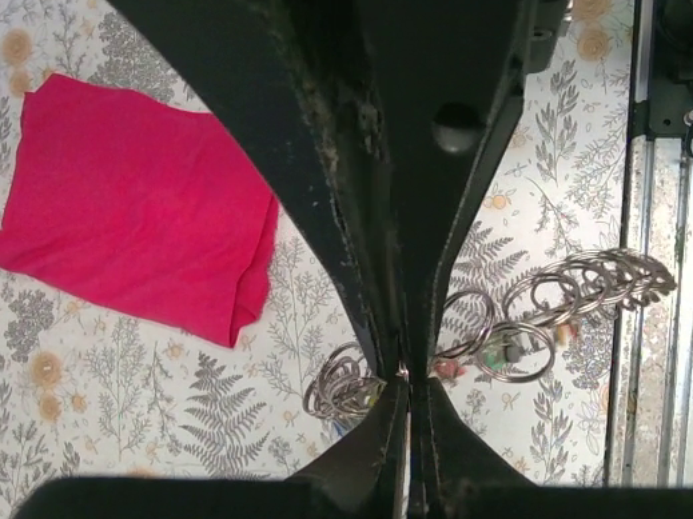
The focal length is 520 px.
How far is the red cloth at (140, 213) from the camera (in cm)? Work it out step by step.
Real size: about 21.6 cm
Edges: (112, 307), (173, 108)
Apparent size = sqrt((173 - 112)^2 + (307 - 108)^2) = 208 px
Distance = focal length * real size / apparent size = 520 * 21.6 / 208 = 54.0 cm
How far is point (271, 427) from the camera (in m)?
0.52
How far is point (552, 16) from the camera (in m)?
0.10
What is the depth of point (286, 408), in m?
0.52
